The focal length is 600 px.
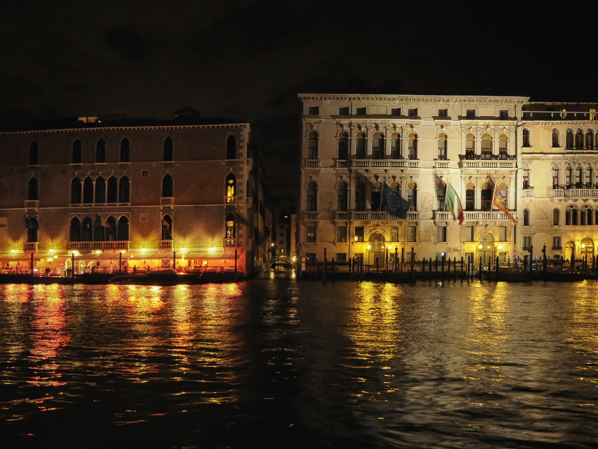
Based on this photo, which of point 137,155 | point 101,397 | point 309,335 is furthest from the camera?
point 137,155

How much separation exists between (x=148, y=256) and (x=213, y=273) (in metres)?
4.45

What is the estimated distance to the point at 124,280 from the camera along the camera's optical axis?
3784 cm

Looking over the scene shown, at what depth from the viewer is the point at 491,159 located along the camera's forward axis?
46415 mm

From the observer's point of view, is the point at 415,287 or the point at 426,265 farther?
the point at 426,265

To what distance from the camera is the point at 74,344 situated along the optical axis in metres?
14.0

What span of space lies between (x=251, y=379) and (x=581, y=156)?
45.2 m

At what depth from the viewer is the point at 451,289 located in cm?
3492

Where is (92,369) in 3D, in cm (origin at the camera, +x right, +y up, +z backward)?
(-391, -275, -1116)

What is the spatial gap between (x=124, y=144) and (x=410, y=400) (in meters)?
37.2

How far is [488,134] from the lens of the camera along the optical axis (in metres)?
46.9

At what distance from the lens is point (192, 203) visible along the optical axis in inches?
1643

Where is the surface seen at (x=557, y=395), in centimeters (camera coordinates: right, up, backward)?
(409, -271, -978)

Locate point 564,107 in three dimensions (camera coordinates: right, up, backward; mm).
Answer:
(21273, 9404, -49634)

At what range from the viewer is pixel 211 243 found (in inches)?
1632

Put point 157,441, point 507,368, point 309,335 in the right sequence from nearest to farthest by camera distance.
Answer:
point 157,441 < point 507,368 < point 309,335

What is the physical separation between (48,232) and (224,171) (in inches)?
536

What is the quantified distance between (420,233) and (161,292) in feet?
73.4

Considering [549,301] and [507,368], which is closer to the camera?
[507,368]

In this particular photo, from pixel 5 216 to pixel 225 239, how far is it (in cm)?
1654

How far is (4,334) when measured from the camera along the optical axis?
15.5 meters

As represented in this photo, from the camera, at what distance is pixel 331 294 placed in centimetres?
2974

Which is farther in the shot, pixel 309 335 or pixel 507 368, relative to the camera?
pixel 309 335
